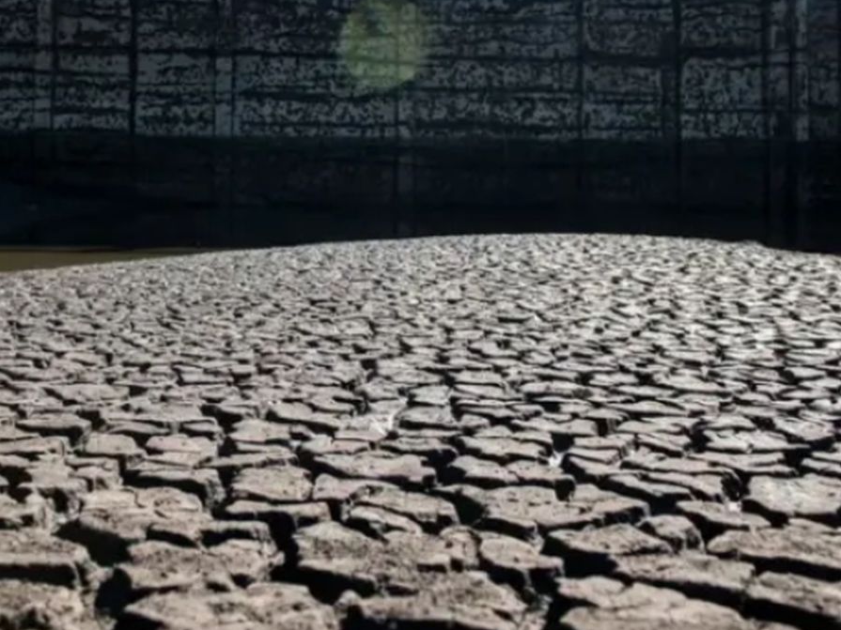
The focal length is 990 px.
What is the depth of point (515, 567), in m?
2.227
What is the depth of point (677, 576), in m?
2.164
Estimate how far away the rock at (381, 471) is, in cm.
297.9
